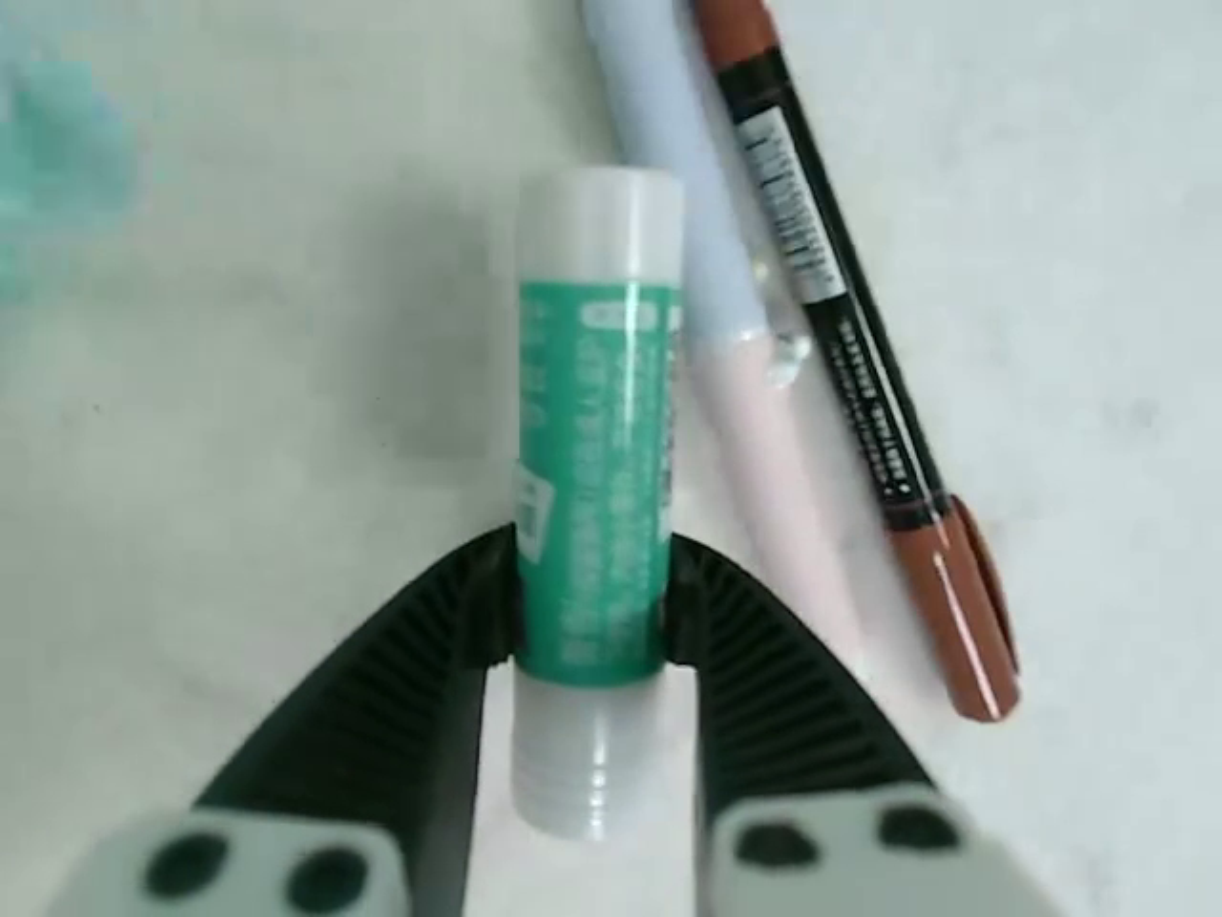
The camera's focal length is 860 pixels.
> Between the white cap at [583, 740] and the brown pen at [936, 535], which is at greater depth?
The brown pen
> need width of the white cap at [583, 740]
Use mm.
Around 22 millimetres
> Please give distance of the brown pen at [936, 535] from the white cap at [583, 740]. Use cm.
Around 8 centimetres
